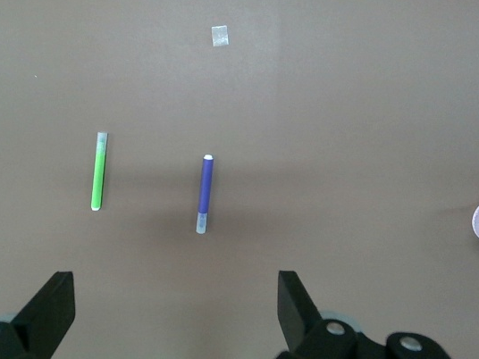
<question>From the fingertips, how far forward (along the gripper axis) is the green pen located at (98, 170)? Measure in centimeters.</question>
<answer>40.8 cm</answer>
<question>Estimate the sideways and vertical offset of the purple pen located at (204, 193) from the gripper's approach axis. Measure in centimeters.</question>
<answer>right by 1.9 cm; down by 4.7 cm</answer>
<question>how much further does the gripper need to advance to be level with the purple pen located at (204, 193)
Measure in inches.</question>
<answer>15.8 in</answer>
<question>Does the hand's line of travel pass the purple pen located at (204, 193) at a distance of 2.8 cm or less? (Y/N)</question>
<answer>N</answer>
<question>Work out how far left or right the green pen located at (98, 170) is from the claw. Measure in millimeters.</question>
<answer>left by 155 mm</answer>
